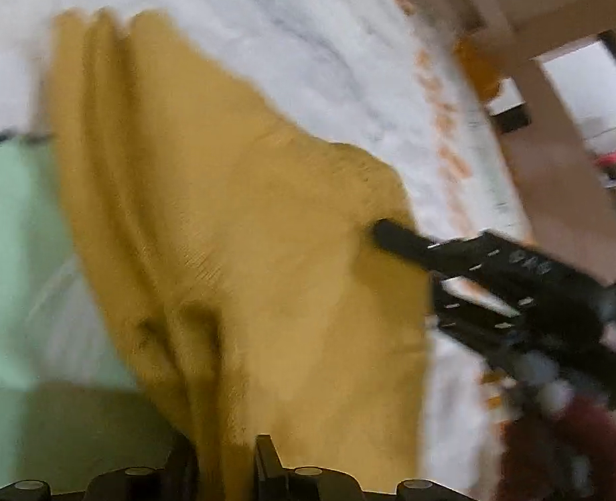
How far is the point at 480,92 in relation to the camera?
124.9cm

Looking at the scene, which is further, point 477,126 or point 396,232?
point 477,126

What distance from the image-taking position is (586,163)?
1.05 meters

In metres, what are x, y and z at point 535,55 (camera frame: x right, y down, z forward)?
(0.662, -0.574, 1.251)

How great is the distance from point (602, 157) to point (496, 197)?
1.07 metres

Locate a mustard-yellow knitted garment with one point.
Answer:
(232,209)

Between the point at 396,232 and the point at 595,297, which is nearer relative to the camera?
the point at 595,297

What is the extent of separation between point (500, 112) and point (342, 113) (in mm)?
1036

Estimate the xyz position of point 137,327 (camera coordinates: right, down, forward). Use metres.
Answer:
(-0.050, 0.022, 0.140)

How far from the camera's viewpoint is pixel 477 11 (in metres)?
1.25

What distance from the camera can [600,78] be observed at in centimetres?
140.5

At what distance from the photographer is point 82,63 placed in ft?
0.51

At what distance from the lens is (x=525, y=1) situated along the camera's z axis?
4.081 feet

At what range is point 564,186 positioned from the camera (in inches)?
41.84

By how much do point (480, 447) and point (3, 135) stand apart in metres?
0.40

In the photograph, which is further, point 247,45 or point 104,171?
point 247,45

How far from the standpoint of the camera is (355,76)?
46.0 centimetres

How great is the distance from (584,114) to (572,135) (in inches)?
27.35
